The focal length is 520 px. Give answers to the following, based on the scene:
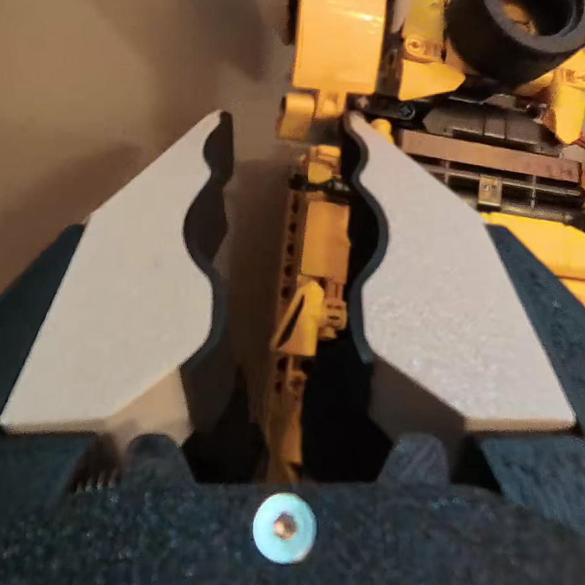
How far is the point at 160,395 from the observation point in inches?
2.80

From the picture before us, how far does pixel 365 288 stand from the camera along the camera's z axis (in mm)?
82

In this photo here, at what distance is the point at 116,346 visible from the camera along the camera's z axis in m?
0.076

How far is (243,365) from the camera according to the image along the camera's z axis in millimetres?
208

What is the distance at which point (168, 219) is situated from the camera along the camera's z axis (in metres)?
0.094

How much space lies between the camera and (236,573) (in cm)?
5.4

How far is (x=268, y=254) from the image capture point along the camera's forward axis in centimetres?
20.4
